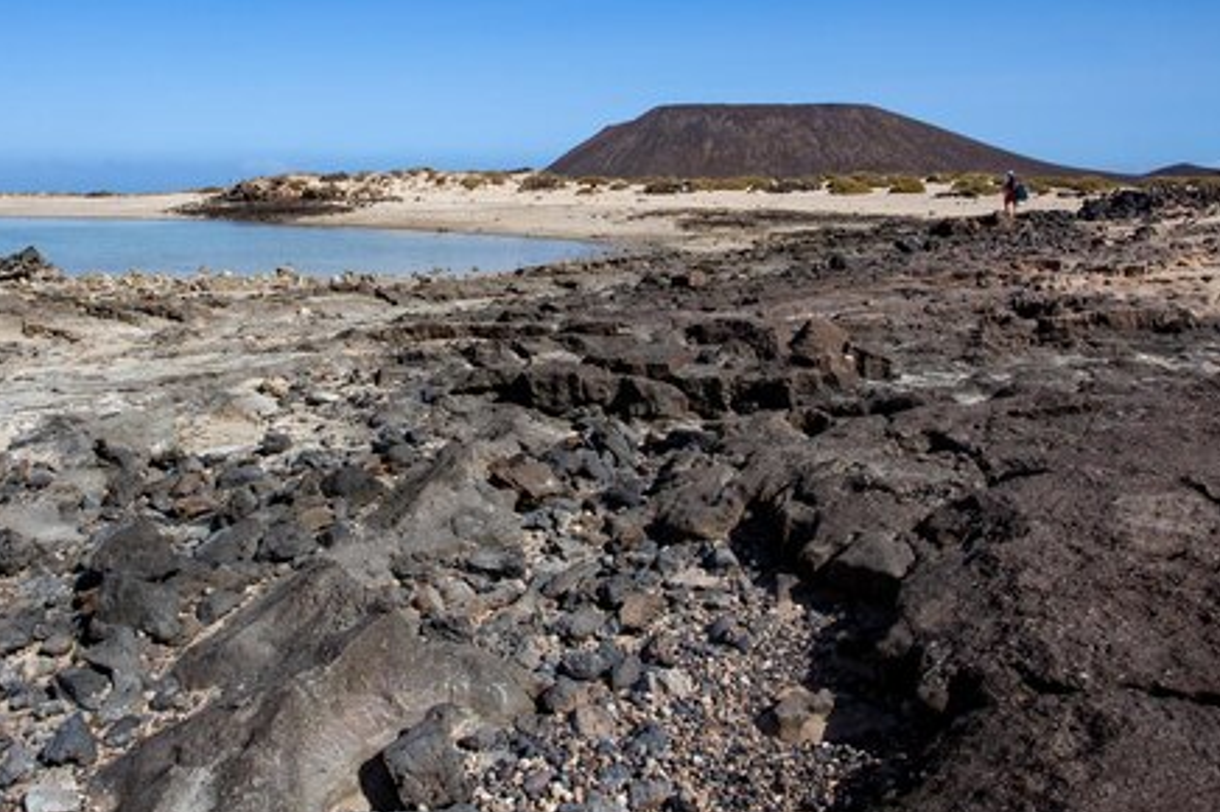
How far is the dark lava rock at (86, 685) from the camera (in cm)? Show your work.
Edges: (54, 685), (111, 685)
Real size ~ 25.6 cm
Size in the image = 111 - 54 = 57 px
Focal length ~ 1070 px
Distance from the camera = focal length * real size / size in the image = 1070 * 25.6 / 57 = 480.6 cm
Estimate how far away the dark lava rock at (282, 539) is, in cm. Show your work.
Edges: (258, 543), (316, 543)
Real size ~ 33.5 cm
Size in the image = 316 - 258 = 58 px
Distance from the camera = focal length * real size / size in the image = 1070 * 33.5 / 58 = 618.0 cm
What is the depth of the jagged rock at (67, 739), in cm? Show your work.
Edges: (38, 755), (97, 755)
Real size ~ 23.6 cm
Size in the image = 97 - 38 = 59 px
Distance from the camera = focal length * real size / size in the image = 1070 * 23.6 / 59 = 428.0 cm
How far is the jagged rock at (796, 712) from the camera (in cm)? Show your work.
Edges: (767, 715), (831, 715)
Real size ~ 24.7 cm
Size in the image = 831 - 767 = 64 px
Distance from the camera = focal length * real size / size in the image = 1070 * 24.7 / 64 = 413.0 cm
